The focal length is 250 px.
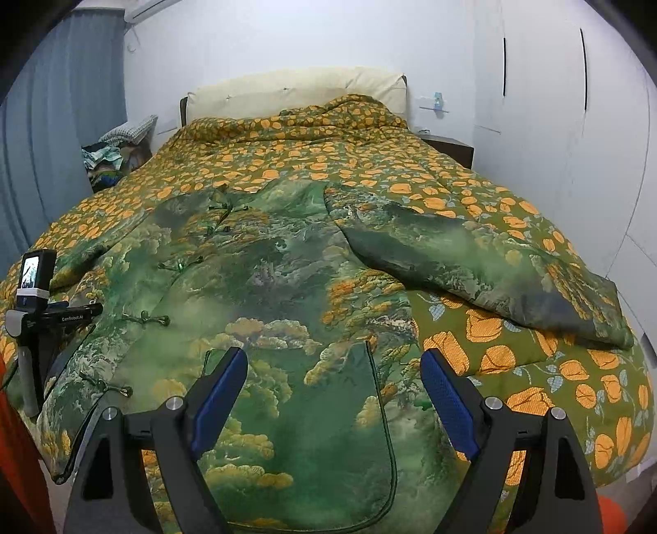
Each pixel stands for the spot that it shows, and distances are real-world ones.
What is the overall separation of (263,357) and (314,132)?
134.9 cm

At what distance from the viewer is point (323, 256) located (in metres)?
0.317

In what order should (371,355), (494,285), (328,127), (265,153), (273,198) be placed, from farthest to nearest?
(328,127) → (265,153) → (273,198) → (494,285) → (371,355)

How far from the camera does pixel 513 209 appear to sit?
0.424m

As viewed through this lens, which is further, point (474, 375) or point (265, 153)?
point (265, 153)

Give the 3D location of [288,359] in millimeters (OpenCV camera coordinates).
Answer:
(-36, 63, 205)

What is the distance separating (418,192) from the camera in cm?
52.0

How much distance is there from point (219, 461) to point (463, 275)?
301 mm

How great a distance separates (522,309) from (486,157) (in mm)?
1980

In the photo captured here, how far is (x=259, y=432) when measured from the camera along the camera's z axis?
151mm

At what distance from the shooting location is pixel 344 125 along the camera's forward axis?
4.331 ft

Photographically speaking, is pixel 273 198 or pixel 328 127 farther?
pixel 328 127

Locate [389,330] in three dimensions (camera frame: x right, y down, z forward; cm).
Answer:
(5.3, 4.2, 22.1)

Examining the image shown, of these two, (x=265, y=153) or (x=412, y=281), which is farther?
(x=265, y=153)

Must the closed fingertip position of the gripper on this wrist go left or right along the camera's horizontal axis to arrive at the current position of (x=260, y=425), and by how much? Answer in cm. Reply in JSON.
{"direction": "left", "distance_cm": 5.0}

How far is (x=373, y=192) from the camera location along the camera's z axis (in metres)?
0.523

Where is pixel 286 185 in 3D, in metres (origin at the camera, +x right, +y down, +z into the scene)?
(-0.092, -0.206, 0.499)

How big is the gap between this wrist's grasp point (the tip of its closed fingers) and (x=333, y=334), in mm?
99

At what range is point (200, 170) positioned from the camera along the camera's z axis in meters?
0.836

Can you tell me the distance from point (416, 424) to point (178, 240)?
0.423m

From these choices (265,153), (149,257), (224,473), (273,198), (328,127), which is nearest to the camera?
(224,473)

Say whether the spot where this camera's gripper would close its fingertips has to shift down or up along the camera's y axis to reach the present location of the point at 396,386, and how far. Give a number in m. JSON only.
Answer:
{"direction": "down", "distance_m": 0.040}

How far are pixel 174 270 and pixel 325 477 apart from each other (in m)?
0.312

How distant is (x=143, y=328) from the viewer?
233 millimetres

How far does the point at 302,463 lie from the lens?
0.439ft

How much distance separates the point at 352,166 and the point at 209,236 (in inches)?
20.37

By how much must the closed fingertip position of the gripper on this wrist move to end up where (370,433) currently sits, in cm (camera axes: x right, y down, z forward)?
(2.6, 6.4, 1.9)
